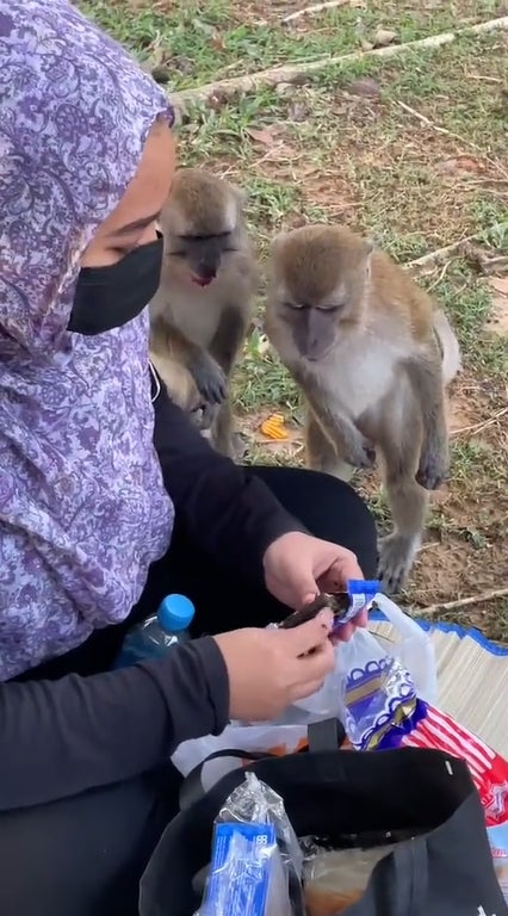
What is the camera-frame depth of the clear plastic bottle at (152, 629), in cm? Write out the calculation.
Opposite edges: (116, 668), (189, 598)
Real size parallel to the image plane ≈ 16.5 cm
Size in the image = √((189 - 116)² + (668 - 598)²) = 101 px
Focal length ≈ 1140 px
Depth = focal length × real size / size in the image = 1140 × 16.5 / 101 = 186.2 cm
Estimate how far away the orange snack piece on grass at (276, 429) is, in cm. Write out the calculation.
Opposite edges: (260, 430), (288, 430)
Real size parallel to the image plane ≈ 8.5 cm
Size in the image = 288 - 260 = 28 px
Depth = focal length × real size / size in the image = 1140 × 8.5 / 28 = 346.1 cm
